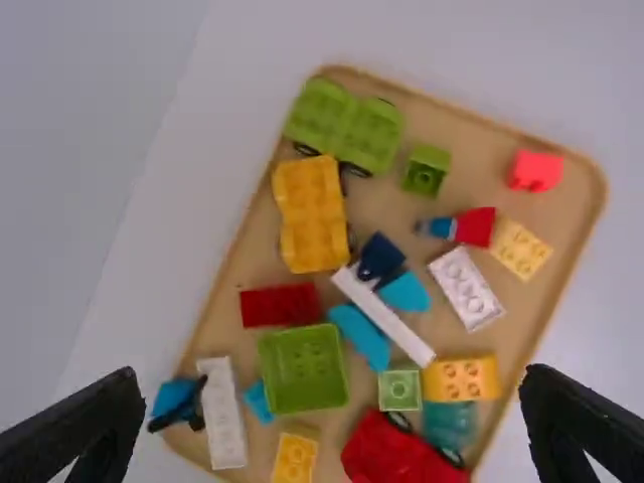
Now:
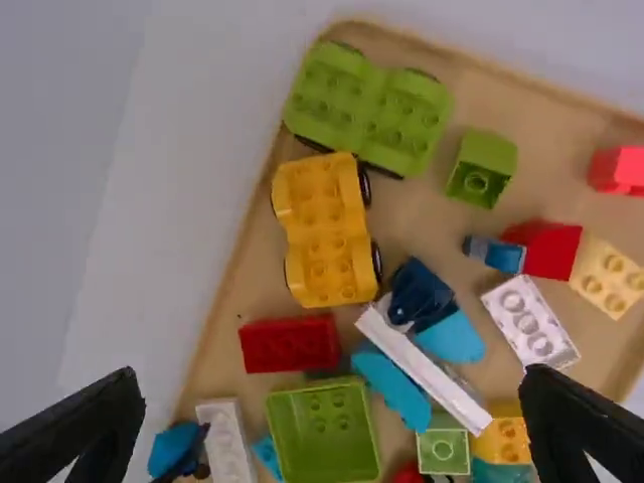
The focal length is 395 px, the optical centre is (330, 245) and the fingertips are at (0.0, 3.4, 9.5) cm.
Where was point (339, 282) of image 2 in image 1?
[321, 252]
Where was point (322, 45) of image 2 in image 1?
[315, 80]
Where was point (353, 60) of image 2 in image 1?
[336, 91]
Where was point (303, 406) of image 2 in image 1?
[288, 351]
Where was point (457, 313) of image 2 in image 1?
[410, 273]
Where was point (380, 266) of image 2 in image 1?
[353, 241]
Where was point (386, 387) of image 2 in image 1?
[355, 333]
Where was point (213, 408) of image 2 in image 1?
[210, 364]
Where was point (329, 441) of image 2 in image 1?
[308, 378]
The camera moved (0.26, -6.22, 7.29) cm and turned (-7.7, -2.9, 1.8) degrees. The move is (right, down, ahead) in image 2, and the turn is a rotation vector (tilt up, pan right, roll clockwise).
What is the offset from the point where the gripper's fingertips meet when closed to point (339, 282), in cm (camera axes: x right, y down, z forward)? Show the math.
Match in image 1: (321, 252)
Lens distortion: small
Corrected for the turn = (321, 252) rotated by (7.7, 2.9, -1.8) degrees = (340, 199)
Disparity in y = 199 - 282 = -83 px
Pixels from centre = 199 - 245 = -46 px
Depth = (focal length * move down - pixels from centre * move ahead) / disparity = (395 * (-6.22) - (-46) * 7.29) / (-83) = (-2456.9 - (-335.34)) / (-83) = -2121.56 / (-83) = 25.6 cm
Right of the camera = (x - centre x) * depth / focal length = (339 - 330) * 25.6 / 395 = 0.6 cm
Down from the camera = (y - centre y) * depth / focal length = (282 - 245) * 25.6 / 395 = 2.4 cm
From the fingertips = (right, down, depth) - fingertips = (0.6, 2.4, 25.6) - (0.0, 3.4, 9.5) = (0.6, -1.0, 16.1) cm
Between the fingers? no
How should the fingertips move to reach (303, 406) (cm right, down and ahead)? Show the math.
Match in image 1: (288, 351)
Lens distortion: small
Corrected for the turn = (288, 351) rotated by (7.7, 2.9, -1.8) degrees = (311, 296)
Disparity in y = 296 - 406 = -110 px
Pixels from centre = 296 - 245 = 51 px
Depth = (focal length * move down - pixels from centre * move ahead) / disparity = (395 * (-6.22) - 51 * 7.29) / (-110) = (-2456.9 - 371.79) / (-110) = -2828.69 / (-110) = 25.7 cm
Right of the camera = (x - centre x) * depth / focal length = (303 - 330) * 25.7 / 395 = -1.8 cm
Down from the camera = (y - centre y) * depth / focal length = (406 - 245) * 25.7 / 395 = 10.5 cm
From the fingertips = (right, down, depth) - fingertips = (-1.8, 10.5, 25.7) - (0.0, 3.4, 9.5) = (-1.8, 7.1, 16.2) cm
Between the fingers? no
